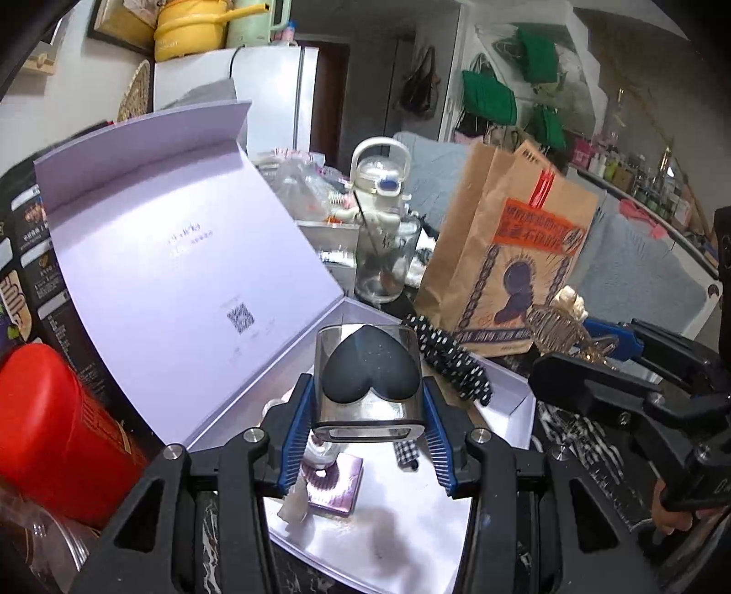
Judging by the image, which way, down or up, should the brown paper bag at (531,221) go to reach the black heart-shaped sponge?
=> down
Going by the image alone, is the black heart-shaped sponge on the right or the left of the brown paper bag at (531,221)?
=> left
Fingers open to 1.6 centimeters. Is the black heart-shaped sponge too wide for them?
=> Yes.
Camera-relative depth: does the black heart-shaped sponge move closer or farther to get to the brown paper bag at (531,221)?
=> farther
